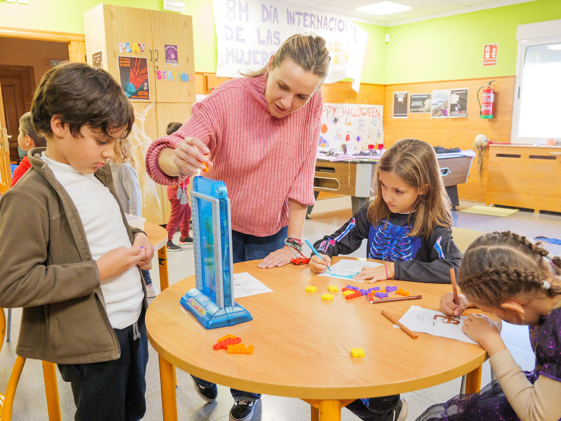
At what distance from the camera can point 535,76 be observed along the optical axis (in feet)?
18.8

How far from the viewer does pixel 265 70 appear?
1439mm

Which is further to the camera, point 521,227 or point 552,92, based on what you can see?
point 552,92

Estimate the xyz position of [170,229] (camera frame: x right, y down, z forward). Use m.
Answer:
(-1.01, 0.17, 4.03)

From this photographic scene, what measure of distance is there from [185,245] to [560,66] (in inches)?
202

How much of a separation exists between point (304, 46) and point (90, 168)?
0.67 metres

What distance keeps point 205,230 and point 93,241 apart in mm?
247

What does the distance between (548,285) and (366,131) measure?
637 cm

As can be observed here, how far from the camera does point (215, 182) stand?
3.03 ft

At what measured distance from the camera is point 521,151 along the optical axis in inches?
212

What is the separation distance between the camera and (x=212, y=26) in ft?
16.9

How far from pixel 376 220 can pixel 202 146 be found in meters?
0.80

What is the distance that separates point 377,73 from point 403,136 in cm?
111

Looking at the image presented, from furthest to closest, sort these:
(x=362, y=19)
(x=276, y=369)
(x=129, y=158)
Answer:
(x=362, y=19), (x=129, y=158), (x=276, y=369)

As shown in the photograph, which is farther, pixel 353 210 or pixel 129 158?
pixel 353 210

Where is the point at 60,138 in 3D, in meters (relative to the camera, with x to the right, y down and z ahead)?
(-0.47, -0.15, 0.93)

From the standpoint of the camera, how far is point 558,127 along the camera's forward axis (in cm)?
564

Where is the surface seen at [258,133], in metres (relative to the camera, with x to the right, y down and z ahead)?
(-0.07, -0.25, 1.43)

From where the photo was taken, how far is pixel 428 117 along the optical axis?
22.2 ft

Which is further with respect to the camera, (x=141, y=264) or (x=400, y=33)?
(x=400, y=33)

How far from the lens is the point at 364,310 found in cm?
108

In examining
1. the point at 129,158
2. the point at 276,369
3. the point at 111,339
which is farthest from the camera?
the point at 129,158

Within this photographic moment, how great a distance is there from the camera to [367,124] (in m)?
7.03
